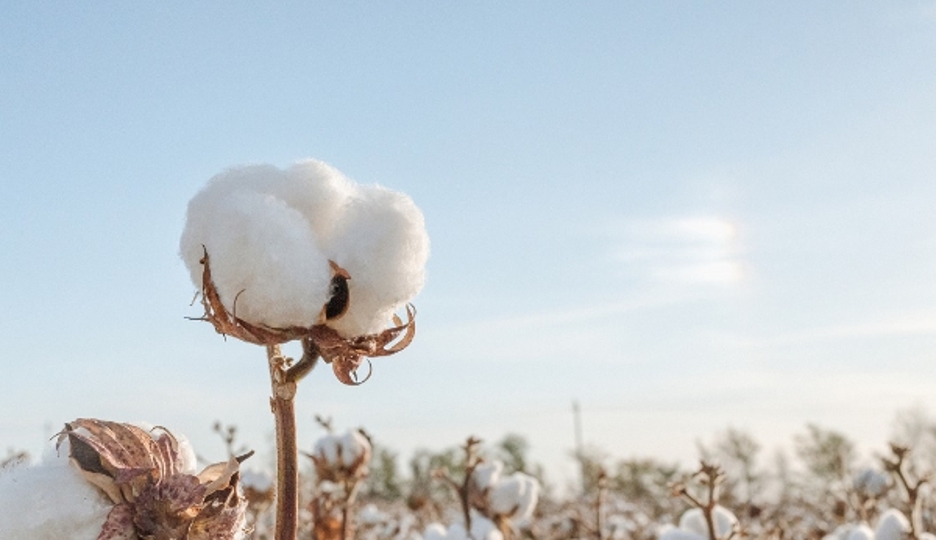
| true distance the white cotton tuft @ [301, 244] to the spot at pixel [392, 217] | 3.1 centimetres |
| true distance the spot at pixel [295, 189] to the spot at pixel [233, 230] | 2.6 centimetres |
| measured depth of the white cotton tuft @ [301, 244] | 47.3 centimetres |
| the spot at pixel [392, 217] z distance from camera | 48.4 centimetres |
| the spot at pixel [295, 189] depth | 48.5 centimetres |
